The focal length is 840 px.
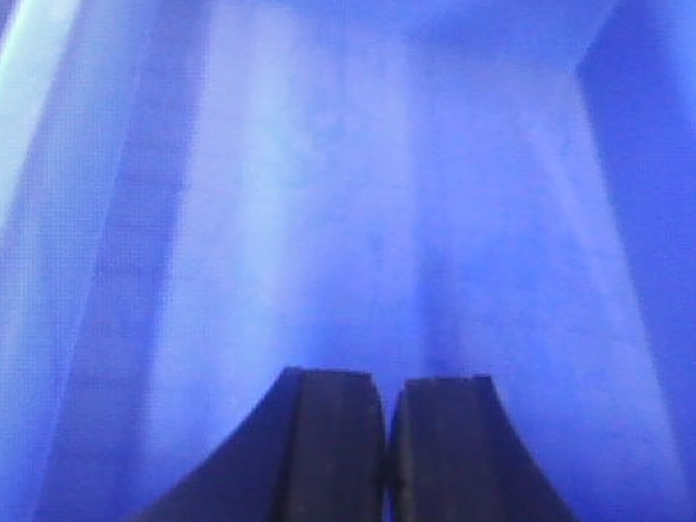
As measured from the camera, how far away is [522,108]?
573 mm

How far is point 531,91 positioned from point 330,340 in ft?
0.873

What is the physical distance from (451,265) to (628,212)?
12.5 centimetres

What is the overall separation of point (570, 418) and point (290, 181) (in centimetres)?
20.0

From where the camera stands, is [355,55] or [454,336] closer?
[454,336]

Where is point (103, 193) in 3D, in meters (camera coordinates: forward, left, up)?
(0.409, 0.117, 0.033)

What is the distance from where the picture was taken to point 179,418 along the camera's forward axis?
14.92 inches

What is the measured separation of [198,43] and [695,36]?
296 mm

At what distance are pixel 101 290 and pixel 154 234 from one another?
0.044m

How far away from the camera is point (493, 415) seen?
0.108 m

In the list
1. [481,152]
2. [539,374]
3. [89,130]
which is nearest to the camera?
[89,130]

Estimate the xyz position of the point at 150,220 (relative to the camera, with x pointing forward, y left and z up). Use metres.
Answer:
(0.441, 0.102, 0.021)

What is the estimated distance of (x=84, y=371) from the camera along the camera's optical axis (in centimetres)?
38.1

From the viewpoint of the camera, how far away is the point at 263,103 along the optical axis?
1.691 ft

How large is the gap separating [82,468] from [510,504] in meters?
0.300

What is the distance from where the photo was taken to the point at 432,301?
456mm

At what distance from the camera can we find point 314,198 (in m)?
0.480

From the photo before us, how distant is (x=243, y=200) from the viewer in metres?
0.465

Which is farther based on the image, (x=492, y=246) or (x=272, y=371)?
(x=492, y=246)

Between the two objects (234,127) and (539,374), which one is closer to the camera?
(539,374)

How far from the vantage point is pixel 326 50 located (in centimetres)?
55.8

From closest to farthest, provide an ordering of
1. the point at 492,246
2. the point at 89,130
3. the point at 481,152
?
the point at 89,130 → the point at 492,246 → the point at 481,152

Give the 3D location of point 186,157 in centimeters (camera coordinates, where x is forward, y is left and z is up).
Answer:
(47.4, 9.0, 5.8)
